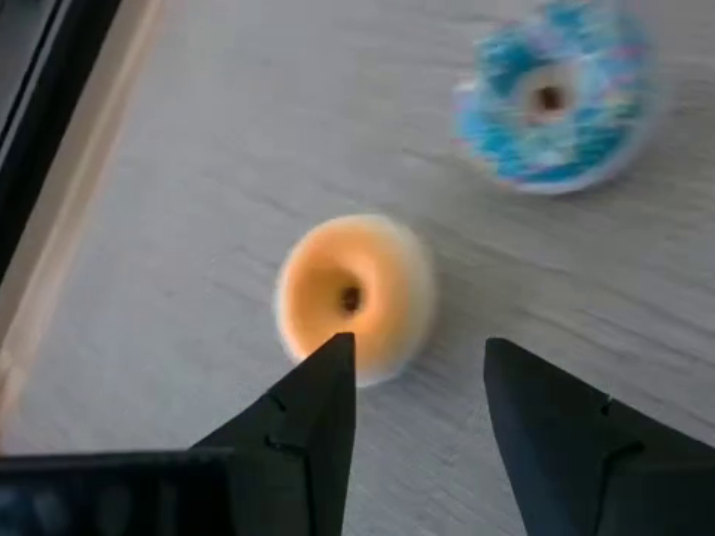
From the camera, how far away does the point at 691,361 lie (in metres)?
0.105

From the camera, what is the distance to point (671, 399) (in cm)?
10.6

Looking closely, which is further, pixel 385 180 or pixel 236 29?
pixel 236 29

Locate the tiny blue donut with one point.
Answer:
(551, 97)

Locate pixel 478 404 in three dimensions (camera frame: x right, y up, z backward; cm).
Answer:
(3.3, -3.7, -12.8)

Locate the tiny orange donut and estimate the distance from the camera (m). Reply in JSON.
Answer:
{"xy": [353, 298], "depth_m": 0.133}

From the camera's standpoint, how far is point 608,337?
114 mm

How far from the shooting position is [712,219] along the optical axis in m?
0.107

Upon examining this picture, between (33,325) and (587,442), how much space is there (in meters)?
0.257

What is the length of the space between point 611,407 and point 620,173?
0.236 ft

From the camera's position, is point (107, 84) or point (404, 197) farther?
point (107, 84)

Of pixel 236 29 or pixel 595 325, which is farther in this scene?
pixel 236 29

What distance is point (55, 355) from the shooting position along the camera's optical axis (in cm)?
22.7

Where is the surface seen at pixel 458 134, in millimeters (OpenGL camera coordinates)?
(30, 40, -142)

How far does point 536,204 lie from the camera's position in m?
0.128

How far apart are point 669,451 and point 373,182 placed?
0.375ft

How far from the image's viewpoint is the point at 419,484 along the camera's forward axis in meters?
0.133

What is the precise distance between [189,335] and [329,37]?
0.121 meters

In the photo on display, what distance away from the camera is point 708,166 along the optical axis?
109 mm
